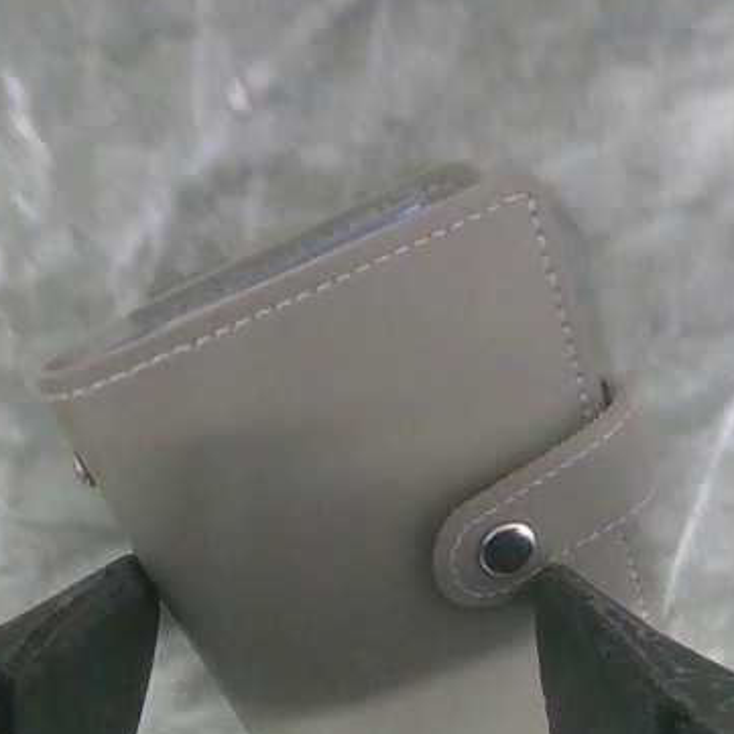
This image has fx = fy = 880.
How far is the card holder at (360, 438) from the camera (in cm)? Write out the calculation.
Physical size ≈ 8.4 cm
Opposite edges: (182, 626), (622, 384)
Size in the image = √((622 - 182)² + (626 - 384)²) = 502 px
Distance = focal length · physical size / size in the image = 880 · 8.4 / 502 = 14.7 cm
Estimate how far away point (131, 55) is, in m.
0.124
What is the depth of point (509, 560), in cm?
14.7
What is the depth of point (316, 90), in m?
0.131
